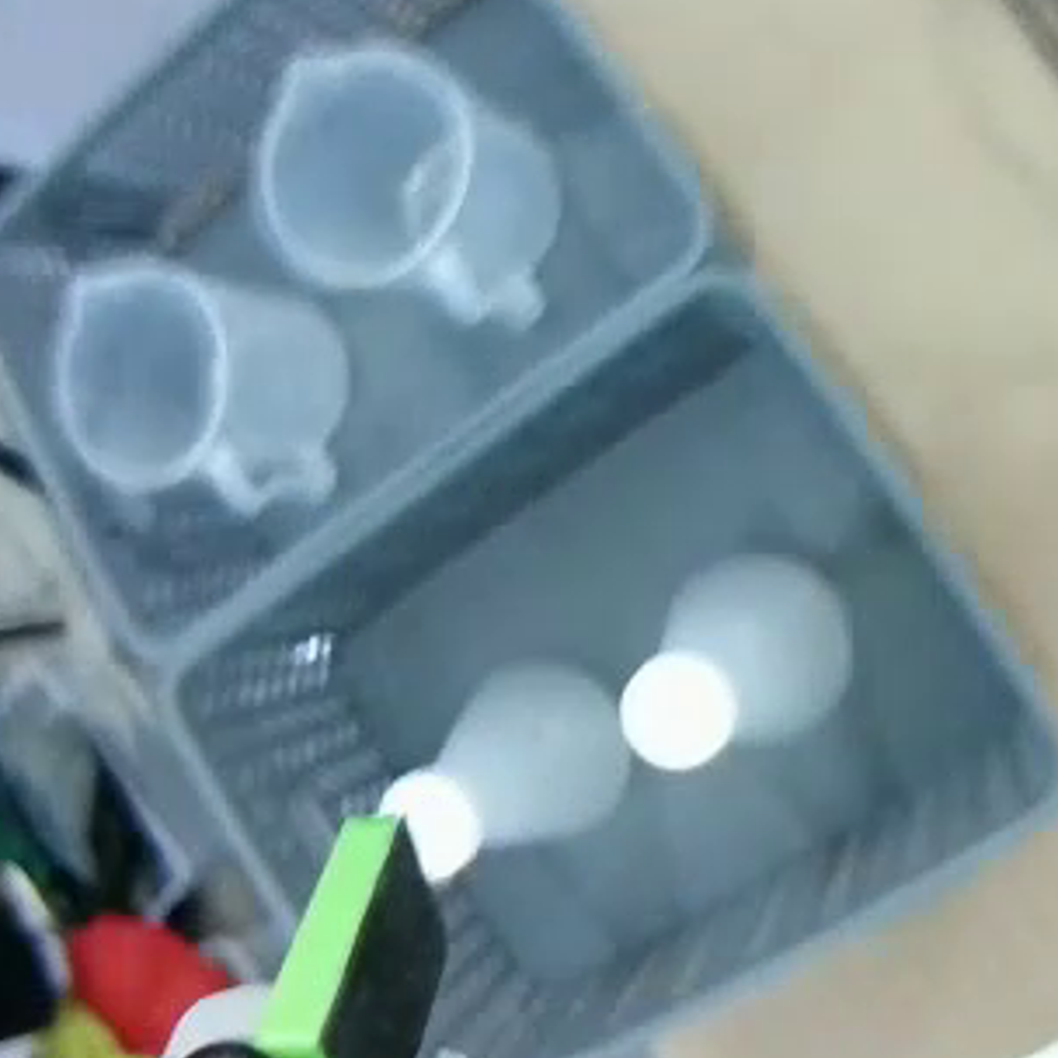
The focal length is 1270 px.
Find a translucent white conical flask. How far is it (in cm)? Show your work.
Pixel: (530, 770)
Opposite edges: (465, 710), (553, 835)
Apparent size = sqrt((553 - 465)^2 + (835 - 710)^2) = 153 px
Actual size ≈ 6.2 cm
Depth = focal length * actual size / apparent size = 1270 * 6.2 / 153 = 51.5 cm
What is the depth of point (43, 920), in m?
1.58
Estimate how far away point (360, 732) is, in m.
0.60
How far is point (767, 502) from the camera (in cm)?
55.3
